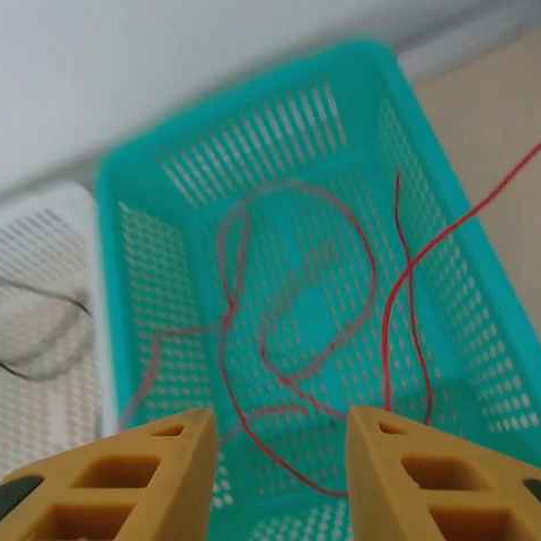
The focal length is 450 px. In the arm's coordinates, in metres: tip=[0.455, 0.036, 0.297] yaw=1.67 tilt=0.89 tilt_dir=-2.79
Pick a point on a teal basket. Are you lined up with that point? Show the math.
Teal basket: pixel (333, 121)
Spot straight below the gripper: (390, 441)
Offset right in the image ≈ -0.022 m
Offset up in the image ≈ 0.265 m
Image right, in the arm's axes = (cos(yaw), sin(yaw)) = (cos(1.67), sin(1.67)) = (-0.099, 0.995)
Image up, in the arm's axes = (-sin(yaw), cos(yaw)) = (-0.995, -0.099)
Move = offset right × image right + offset up × image up = -0.022 × (-0.099, 0.995) + 0.265 × (-0.995, -0.099) = (-0.261, -0.048) m
New position = tip + move = (0.455, 0.036) + (-0.261, -0.048) = (0.194, -0.012) m
Distance to move = √((-0.261)² + (-0.048)²) = 0.265 m
Lined up (within 0.02 m)? 0.265 ≥ 0.02, so no
